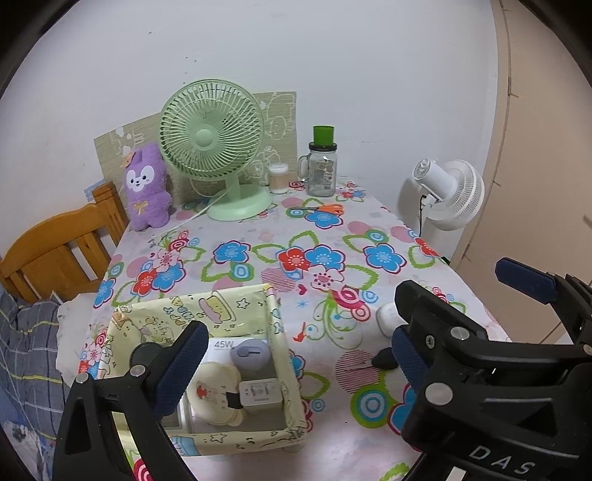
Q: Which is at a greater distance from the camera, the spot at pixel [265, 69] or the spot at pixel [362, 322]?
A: the spot at pixel [265, 69]
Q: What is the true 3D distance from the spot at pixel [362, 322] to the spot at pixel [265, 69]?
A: ~63.0cm
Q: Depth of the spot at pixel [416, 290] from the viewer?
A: ~9.0cm
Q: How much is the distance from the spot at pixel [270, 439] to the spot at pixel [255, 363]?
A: ~10.2cm
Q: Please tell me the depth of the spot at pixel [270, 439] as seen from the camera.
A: ~11.9cm
